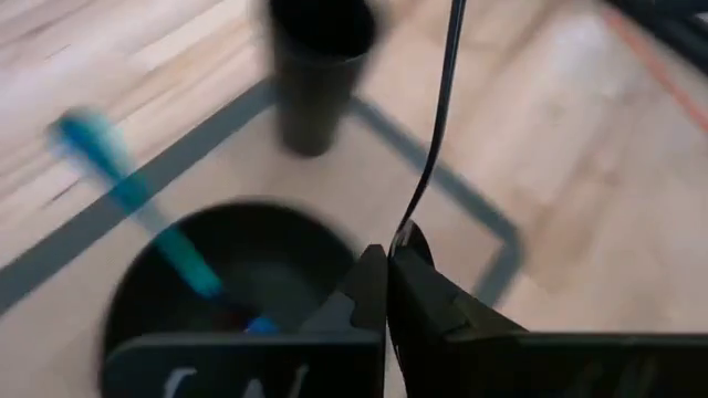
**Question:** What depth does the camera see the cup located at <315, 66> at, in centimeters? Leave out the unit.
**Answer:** 20.1

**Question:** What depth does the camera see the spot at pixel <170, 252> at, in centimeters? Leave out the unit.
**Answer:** 21.2

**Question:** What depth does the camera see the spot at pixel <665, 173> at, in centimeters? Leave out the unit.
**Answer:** 42.2

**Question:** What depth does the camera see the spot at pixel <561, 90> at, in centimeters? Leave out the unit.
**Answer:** 43.1

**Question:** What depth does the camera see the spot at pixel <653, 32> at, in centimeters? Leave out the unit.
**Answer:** 51.7

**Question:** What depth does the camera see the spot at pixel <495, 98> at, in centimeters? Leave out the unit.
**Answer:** 40.0

